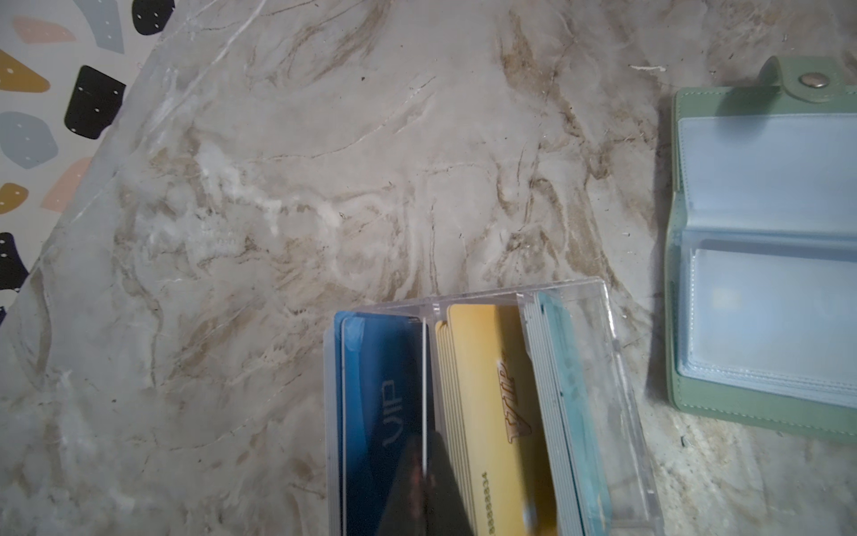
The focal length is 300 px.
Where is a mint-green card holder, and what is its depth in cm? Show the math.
Pixel: (760, 255)
Endpoints: (760, 73), (760, 426)
Span in pixels = 426 - 73 = 353 px
Physical span ≈ 17.0 cm
Distance from the camera = focal length · physical span / span in pixels = 300 · 17.0 / 353 = 14.4 cm
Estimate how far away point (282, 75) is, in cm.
23.5
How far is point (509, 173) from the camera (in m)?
0.18
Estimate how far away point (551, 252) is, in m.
0.17
